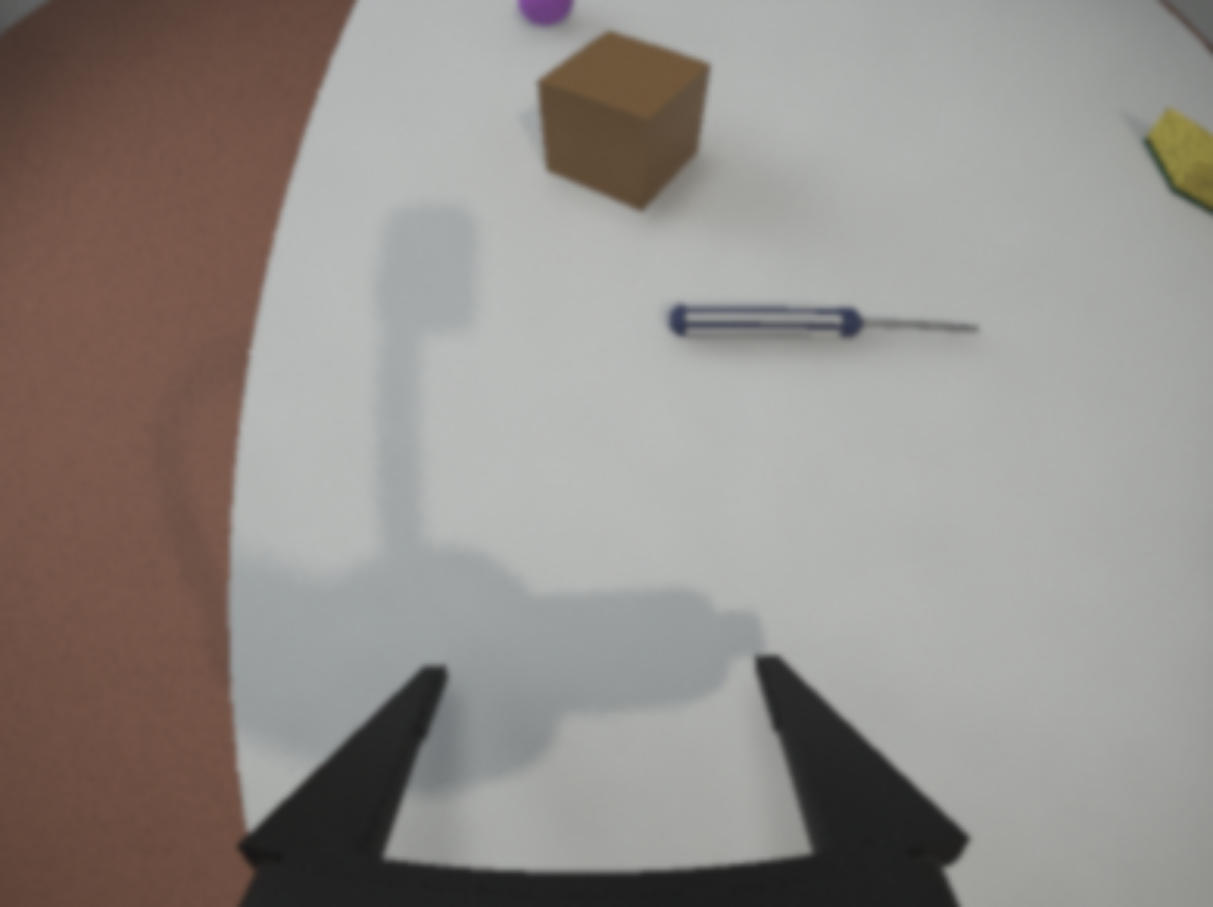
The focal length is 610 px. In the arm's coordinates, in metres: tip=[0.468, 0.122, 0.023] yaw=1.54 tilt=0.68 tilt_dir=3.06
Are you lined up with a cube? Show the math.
Cube: pixel (622, 116)
Spot straight below the gripper: (600, 671)
Error right in the image ≈ 0.012 m
Error up in the image ≈ 0.173 m
Image right, in the arm's axes = (cos(yaw), sin(yaw)) = (cos(1.54), sin(1.54)) = (0.031, 1.000)
Image up, in the arm's axes = (-sin(yaw), cos(yaw)) = (-1.000, 0.031)
Move = error right · image right + error up · image up = 0.012 · (0.031, 1.000) + 0.173 · (-1.000, 0.031) = (-0.173, 0.017) m
New position = tip + move = (0.468, 0.122) + (-0.173, 0.017) = (0.295, 0.139) m
Length of the move = √((-0.173)² + 0.017²) = 0.174 m
Lined up (within 0.02 m)? 0.174 ≥ 0.02, so no
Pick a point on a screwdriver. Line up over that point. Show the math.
Screwdriver: pixel (784, 319)
Spot straight below the gripper: (600, 671)
Error right in the image ≈ 0.065 m
Error up in the image ≈ 0.109 m
Image right, in the arm's axes = (cos(yaw), sin(yaw)) = (cos(1.54), sin(1.54)) = (0.031, 1.000)
Image up, in the arm's axes = (-sin(yaw), cos(yaw)) = (-1.000, 0.031)
Move = error right · image right + error up · image up = 0.065 · (0.031, 1.000) + 0.109 · (-1.000, 0.031) = (-0.107, 0.068) m
New position = tip + move = (0.468, 0.122) + (-0.107, 0.068) = (0.361, 0.190) m
Length of the move = √((-0.107)² + 0.068²) = 0.127 m
Lined up already (within 0.02 m)? 0.127 ≥ 0.02, so no
